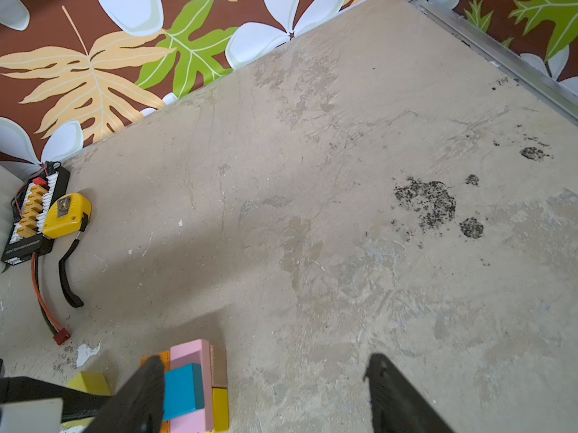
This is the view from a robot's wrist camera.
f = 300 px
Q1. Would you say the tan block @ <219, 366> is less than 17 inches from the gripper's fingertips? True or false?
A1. True

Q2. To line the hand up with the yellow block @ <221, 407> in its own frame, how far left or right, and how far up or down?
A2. Left 1.3 inches; down 6.6 inches

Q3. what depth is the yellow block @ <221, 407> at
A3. 9.8 inches

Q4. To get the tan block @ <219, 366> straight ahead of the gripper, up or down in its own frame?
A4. Down

